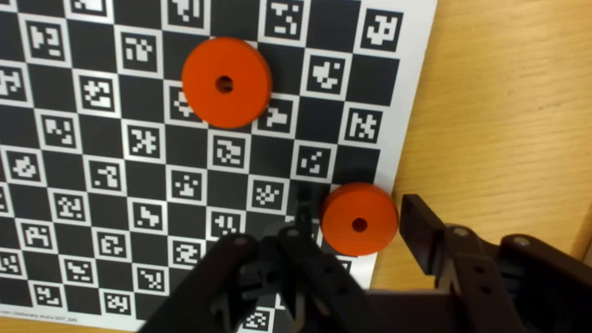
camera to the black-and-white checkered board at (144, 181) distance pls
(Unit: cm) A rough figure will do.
approx. 17 centimetres

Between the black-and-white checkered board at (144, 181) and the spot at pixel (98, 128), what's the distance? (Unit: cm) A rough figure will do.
approx. 3 centimetres

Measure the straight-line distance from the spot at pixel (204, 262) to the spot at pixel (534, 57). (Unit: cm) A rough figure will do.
approx. 17 centimetres

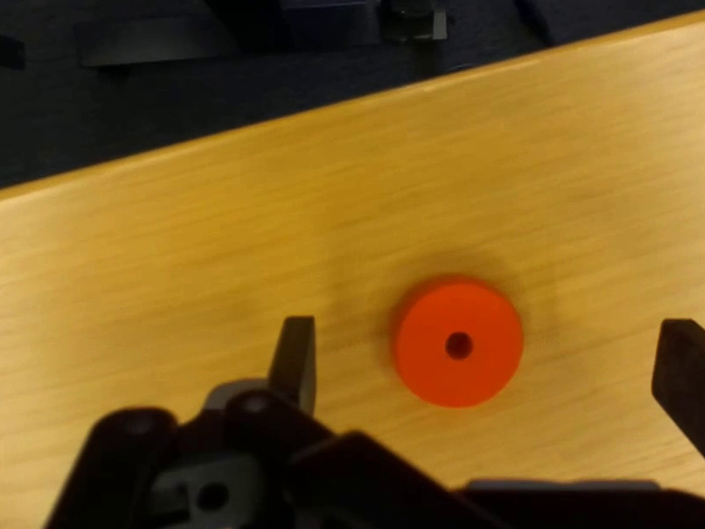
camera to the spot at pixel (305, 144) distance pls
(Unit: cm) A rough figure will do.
approx. 17 centimetres

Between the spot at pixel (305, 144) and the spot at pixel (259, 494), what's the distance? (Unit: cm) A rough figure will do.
approx. 9 centimetres

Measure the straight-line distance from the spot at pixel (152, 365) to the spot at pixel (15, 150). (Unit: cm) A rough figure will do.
approx. 112 centimetres

